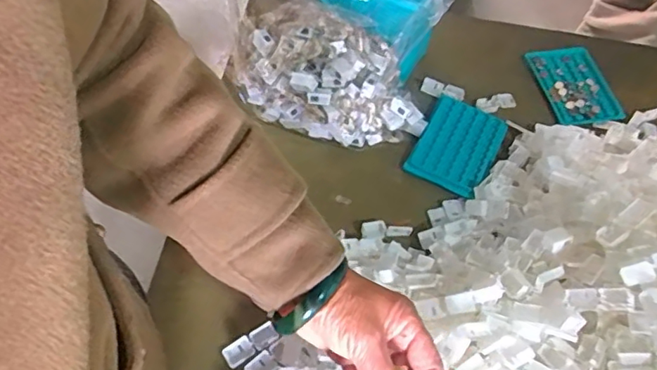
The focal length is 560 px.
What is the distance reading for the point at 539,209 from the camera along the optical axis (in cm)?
58.6

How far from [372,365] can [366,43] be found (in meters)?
0.389

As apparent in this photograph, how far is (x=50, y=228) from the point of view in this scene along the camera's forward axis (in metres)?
0.164

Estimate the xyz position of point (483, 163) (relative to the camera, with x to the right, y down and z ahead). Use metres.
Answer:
(0.184, -0.025, 0.660)

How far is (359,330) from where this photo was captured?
0.353 m

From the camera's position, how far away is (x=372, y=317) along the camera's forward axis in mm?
363

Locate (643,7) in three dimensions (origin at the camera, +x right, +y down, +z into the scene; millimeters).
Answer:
(771, -435, 1361)

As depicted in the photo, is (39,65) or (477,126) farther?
(477,126)

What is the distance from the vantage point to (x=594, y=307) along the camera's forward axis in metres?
0.477

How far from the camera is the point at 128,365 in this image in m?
0.257

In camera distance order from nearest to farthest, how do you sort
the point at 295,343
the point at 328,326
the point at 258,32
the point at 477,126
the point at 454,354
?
the point at 328,326 → the point at 454,354 → the point at 295,343 → the point at 258,32 → the point at 477,126

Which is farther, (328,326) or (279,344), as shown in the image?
(279,344)

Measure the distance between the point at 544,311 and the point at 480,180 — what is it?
20.0 centimetres

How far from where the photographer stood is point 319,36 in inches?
23.70

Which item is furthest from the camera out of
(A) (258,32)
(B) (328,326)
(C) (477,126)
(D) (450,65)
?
(D) (450,65)

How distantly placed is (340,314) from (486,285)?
185 millimetres

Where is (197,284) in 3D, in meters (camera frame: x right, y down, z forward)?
(-0.137, 0.104, 0.580)

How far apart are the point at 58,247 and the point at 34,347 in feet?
0.098

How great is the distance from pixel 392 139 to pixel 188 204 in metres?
0.367

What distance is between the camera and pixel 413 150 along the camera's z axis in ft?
2.173

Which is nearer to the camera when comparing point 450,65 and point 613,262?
point 613,262

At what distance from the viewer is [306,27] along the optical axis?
1.974 feet

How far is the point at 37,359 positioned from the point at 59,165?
0.058m
